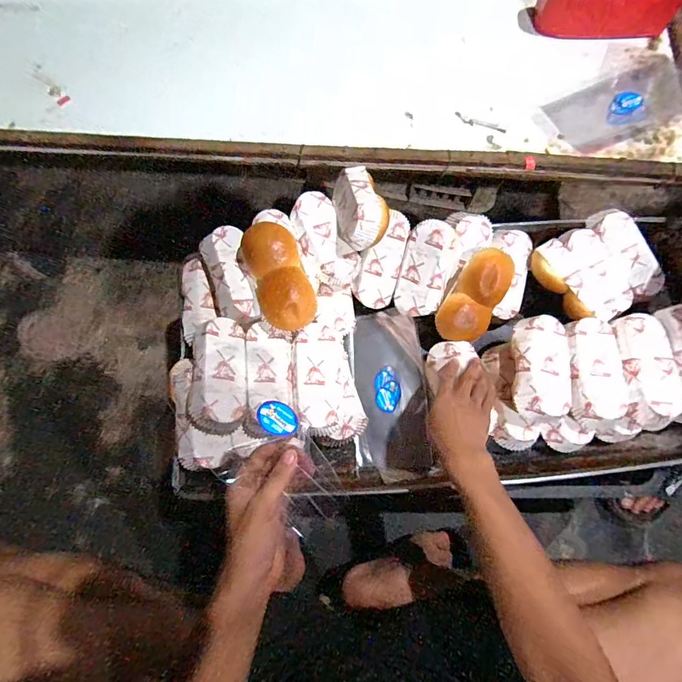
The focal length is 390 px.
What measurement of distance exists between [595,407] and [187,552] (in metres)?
0.543

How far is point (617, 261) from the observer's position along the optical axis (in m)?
0.594

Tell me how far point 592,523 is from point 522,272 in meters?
0.453

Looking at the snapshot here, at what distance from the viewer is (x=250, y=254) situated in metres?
0.508

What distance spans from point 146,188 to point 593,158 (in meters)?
0.762

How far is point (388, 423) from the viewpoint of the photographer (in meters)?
0.589

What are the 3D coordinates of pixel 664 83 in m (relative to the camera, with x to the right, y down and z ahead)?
(0.525, -0.418, 0.632)

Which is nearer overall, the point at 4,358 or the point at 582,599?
the point at 582,599

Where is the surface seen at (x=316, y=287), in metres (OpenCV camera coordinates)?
(-0.036, -0.080, 0.577)

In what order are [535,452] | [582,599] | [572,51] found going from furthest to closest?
[572,51], [535,452], [582,599]

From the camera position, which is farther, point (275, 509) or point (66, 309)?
point (66, 309)

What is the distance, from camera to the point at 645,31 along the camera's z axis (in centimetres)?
64.0

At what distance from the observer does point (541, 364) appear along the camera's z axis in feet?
1.656

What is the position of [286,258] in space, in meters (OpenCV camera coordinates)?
(-0.073, -0.109, 0.516)

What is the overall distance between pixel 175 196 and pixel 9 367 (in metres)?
0.475

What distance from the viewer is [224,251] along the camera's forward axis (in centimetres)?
53.7

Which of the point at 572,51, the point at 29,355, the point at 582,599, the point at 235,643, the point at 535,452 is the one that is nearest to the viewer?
the point at 235,643

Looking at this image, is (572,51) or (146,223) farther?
(146,223)

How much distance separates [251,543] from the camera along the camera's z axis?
31.0 cm

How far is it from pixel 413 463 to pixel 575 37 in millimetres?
745

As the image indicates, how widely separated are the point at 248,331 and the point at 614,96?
66.0 cm

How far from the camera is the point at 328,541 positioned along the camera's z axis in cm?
63.5

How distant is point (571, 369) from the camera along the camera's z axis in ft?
1.693
